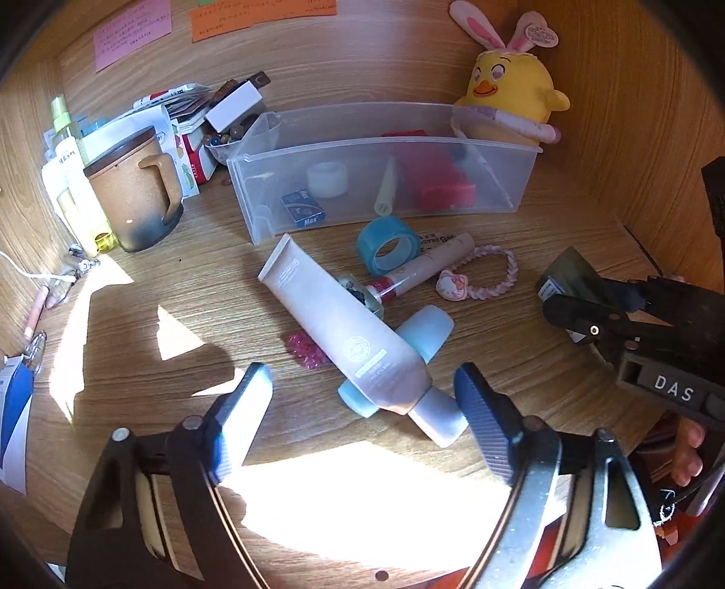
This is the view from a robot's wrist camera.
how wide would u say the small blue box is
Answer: roughly 2.4 cm
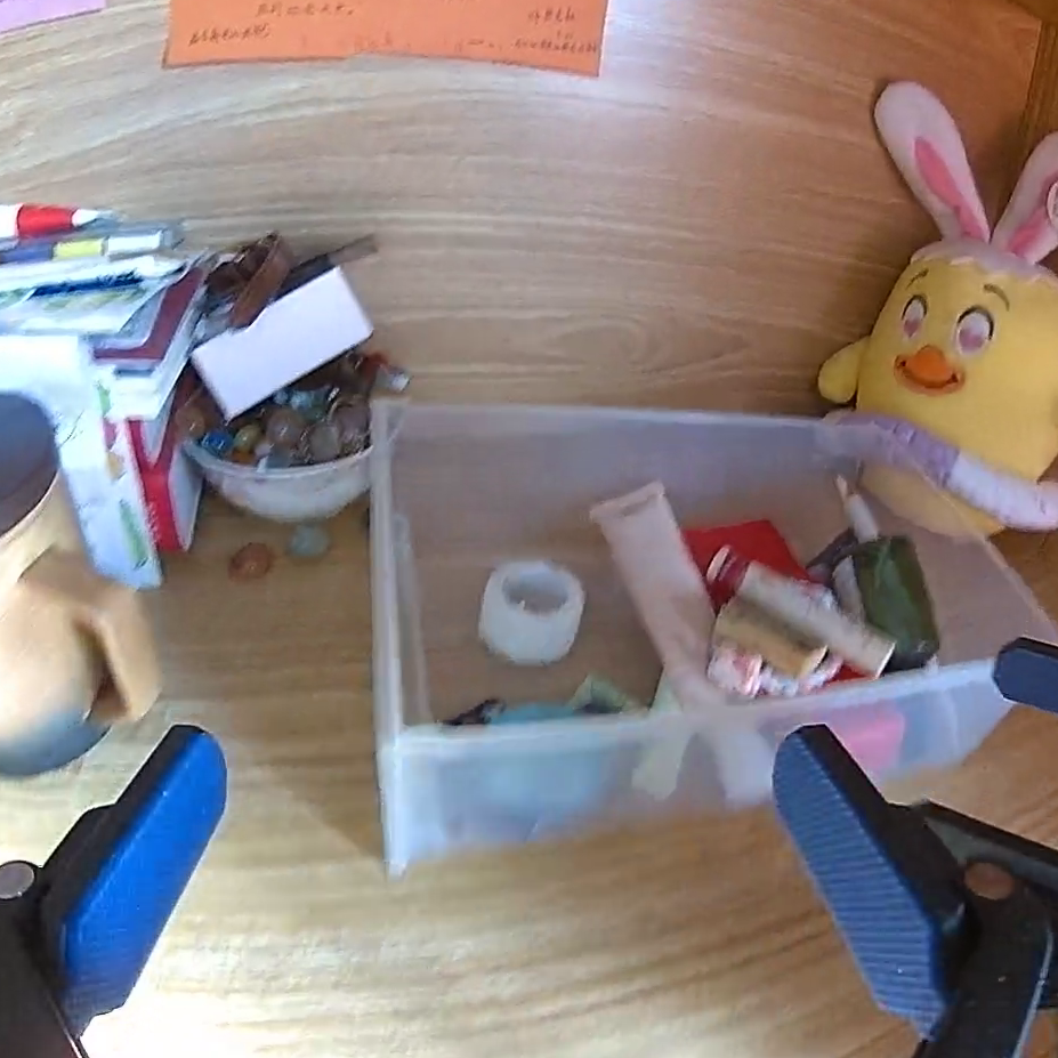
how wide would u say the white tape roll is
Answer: roughly 3.9 cm
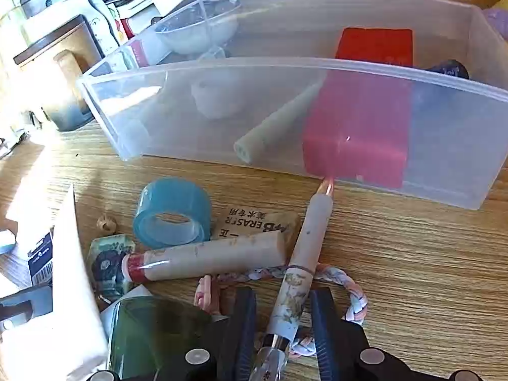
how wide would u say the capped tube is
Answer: roughly 1.4 cm
